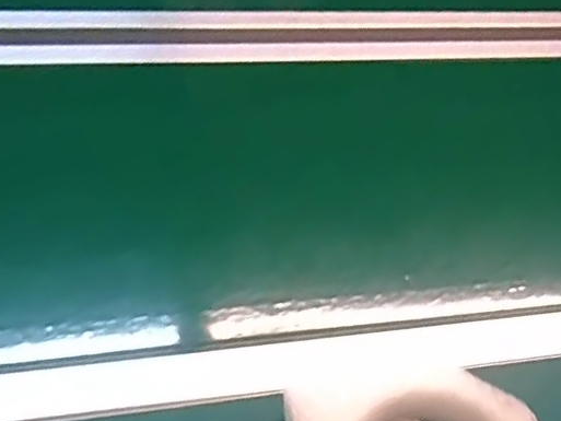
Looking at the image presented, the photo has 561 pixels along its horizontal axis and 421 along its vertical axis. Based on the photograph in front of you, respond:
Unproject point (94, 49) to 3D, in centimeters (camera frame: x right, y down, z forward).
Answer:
(-20.1, -17.2, 83.6)

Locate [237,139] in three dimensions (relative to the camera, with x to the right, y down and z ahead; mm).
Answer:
(-49, -85, 898)

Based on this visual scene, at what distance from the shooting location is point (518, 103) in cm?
144.5

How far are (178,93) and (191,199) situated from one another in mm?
136

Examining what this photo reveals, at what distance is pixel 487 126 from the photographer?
4.988 ft

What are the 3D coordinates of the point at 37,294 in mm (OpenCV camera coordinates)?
(-305, 115, 909)

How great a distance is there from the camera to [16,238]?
88.0cm

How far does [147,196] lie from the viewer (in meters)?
0.895

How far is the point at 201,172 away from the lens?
2.962 feet

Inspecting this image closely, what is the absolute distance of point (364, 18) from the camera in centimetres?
82.7

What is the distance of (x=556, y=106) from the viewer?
1.416 meters

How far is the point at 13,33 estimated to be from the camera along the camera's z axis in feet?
2.810

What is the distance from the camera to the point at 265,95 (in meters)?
0.896
